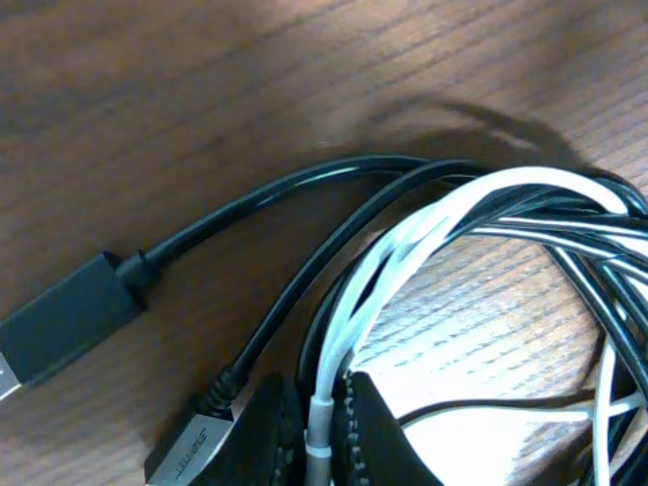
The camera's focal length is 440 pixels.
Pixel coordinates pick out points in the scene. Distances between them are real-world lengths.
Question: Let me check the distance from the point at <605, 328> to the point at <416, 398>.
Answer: Straight line: 4.9 cm.

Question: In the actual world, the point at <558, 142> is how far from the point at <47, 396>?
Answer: approx 13.2 cm

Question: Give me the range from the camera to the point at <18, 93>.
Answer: Roughly 8.6 cm.

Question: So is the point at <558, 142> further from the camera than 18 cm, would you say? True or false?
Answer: False.

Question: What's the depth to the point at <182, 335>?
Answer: 9.8 cm.

